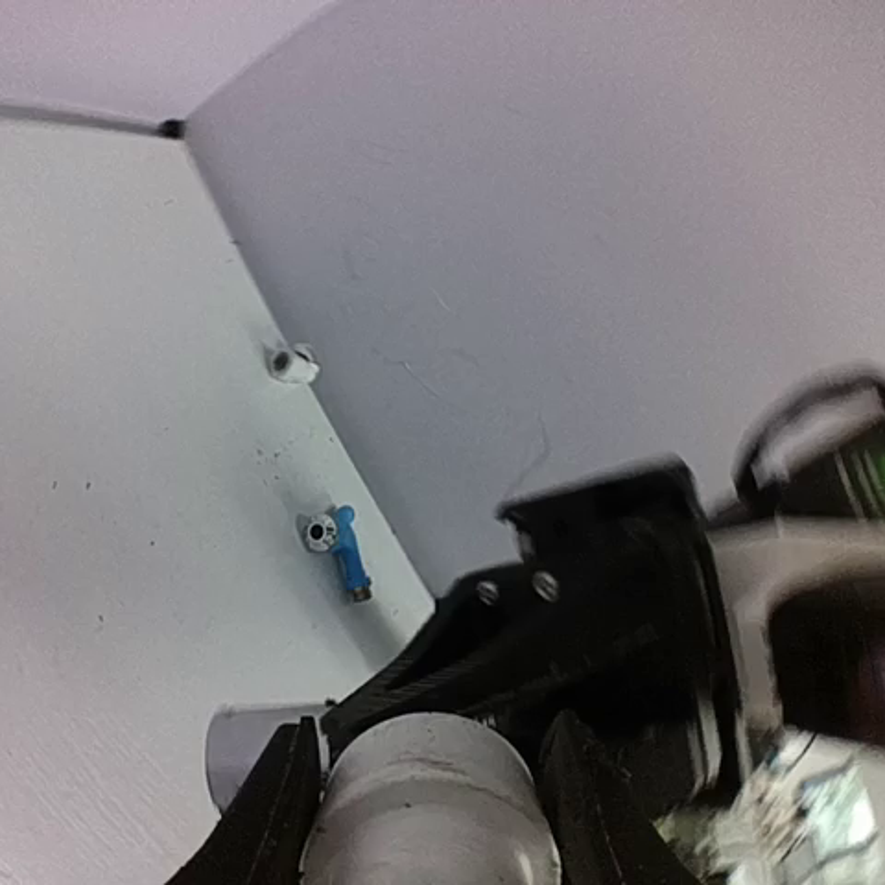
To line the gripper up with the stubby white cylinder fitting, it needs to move 2 millimetres left.
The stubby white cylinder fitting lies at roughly 75 millimetres from the camera.
